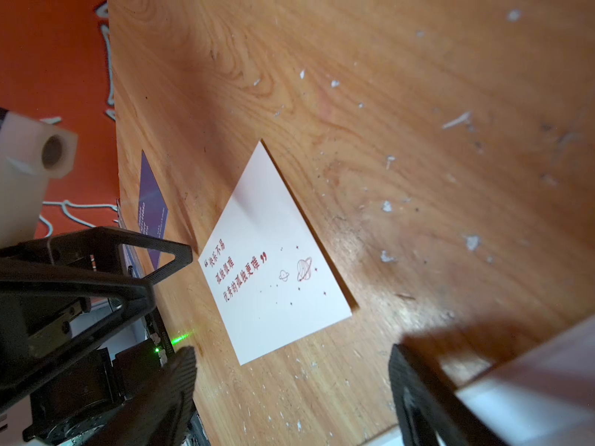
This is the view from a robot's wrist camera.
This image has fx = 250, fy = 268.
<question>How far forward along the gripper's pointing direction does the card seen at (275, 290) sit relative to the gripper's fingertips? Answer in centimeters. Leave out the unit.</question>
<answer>5.6</answer>
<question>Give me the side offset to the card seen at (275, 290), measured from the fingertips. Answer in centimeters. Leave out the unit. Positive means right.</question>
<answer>-1.3</answer>
